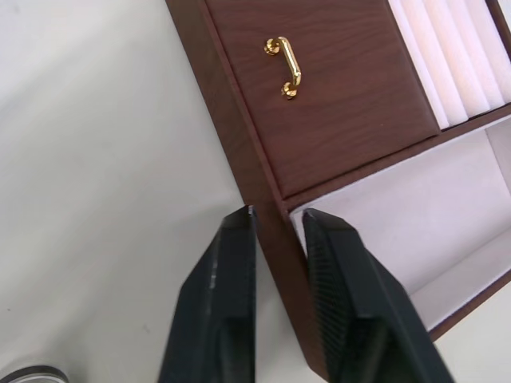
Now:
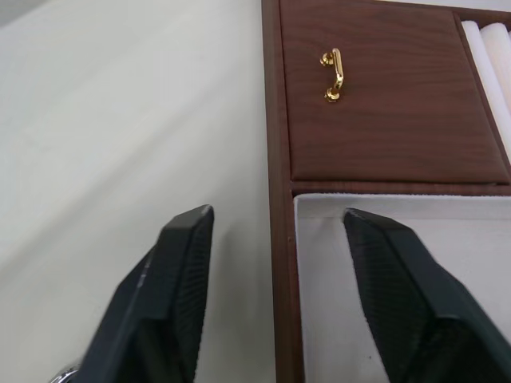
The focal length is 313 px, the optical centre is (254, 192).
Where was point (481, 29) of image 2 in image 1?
out of view
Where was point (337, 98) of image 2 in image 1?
moved
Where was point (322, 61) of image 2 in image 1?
moved
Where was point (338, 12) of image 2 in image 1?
out of view
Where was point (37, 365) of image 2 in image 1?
out of view
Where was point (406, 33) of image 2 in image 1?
out of view
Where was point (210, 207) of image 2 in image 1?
on the gripper
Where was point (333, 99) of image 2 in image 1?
moved
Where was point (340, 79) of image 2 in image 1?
moved
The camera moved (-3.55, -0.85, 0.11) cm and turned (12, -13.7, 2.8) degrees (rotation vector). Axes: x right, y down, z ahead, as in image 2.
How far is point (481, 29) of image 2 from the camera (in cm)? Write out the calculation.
In image 1: out of view, so can't triangulate
Estimated depth ~ 14.3 cm
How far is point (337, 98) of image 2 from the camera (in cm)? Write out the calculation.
In image 1: it moved, so can't triangulate
Estimated depth ~ 10.7 cm
